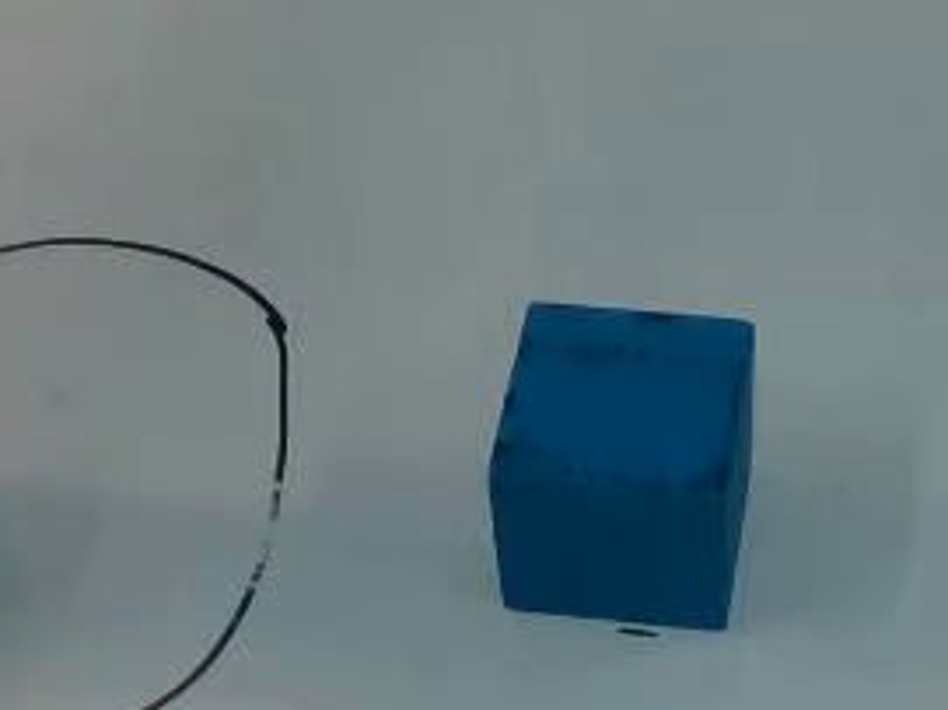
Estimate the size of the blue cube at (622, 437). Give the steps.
Actual size ≈ 6.8 cm
Endpoints: (608, 618), (632, 311)
Size in pixels = √((632 - 608)² + (618 - 311)²) = 308 px
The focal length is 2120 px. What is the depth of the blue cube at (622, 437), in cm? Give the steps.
Depth = focal length × actual size / size in pixels = 2120 × 6.8 / 308 = 46.8 cm
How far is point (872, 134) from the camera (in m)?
0.572
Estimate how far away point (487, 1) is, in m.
0.618
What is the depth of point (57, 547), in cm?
49.4
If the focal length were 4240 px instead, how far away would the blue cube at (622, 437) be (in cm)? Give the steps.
Depth = focal length × actual size / size in pixels = 4240 × 6.8 / 308 = 93.6 cm
